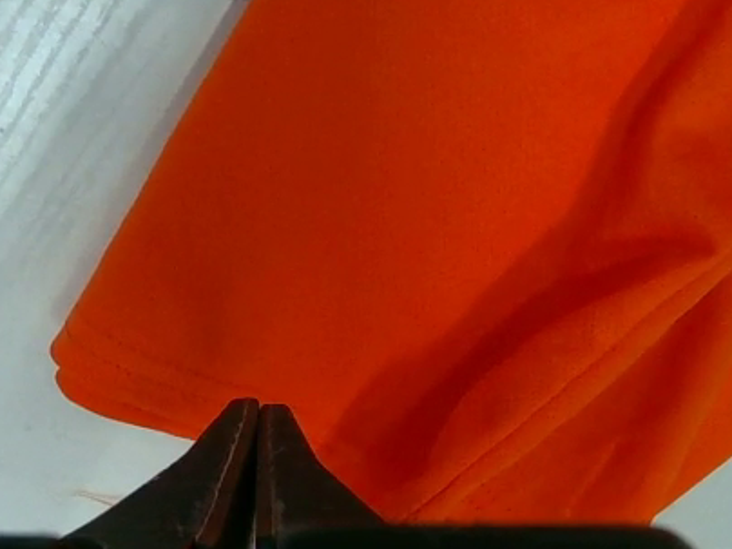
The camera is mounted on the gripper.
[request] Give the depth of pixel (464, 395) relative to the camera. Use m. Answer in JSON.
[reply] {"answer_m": 0.186}
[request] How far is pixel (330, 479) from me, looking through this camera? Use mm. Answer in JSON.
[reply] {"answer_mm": 97}
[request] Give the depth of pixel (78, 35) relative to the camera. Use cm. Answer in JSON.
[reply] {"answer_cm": 15.6}
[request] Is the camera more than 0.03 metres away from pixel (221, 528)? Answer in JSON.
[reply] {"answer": true}
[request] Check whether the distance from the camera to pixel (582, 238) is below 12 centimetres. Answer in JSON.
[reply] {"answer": false}
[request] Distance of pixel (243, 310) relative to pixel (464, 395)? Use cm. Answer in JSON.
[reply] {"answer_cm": 6.2}
